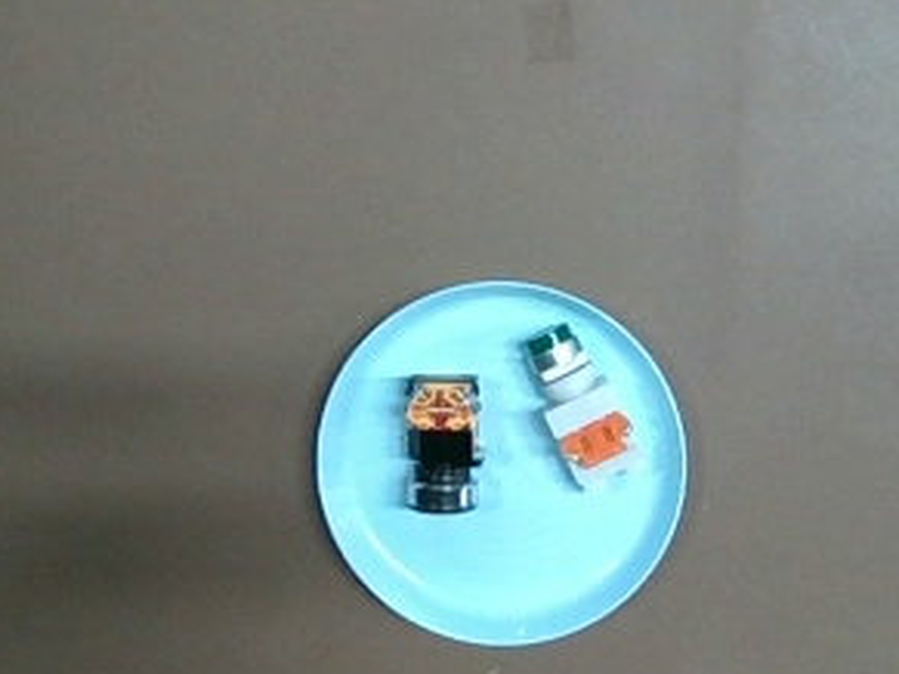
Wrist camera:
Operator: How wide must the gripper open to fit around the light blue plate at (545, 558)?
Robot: about 185 millimetres
